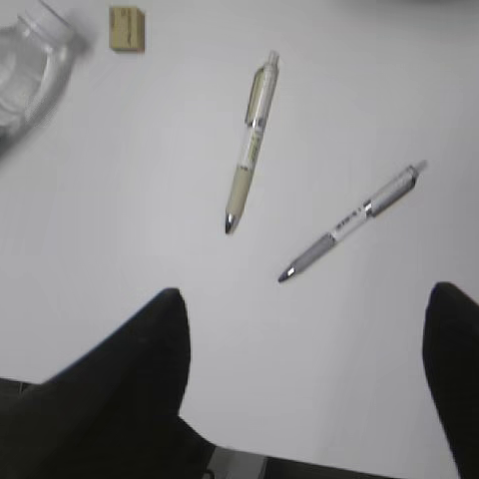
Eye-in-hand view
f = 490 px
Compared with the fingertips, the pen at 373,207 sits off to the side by two inches to the right.
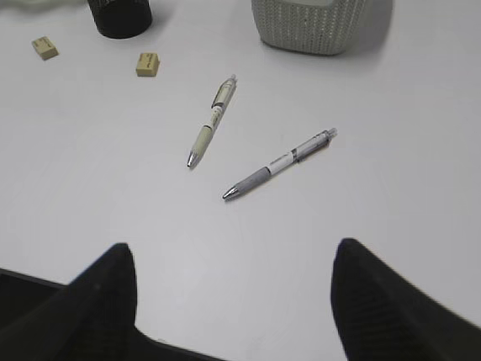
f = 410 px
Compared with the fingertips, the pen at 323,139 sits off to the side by four inches to the right.
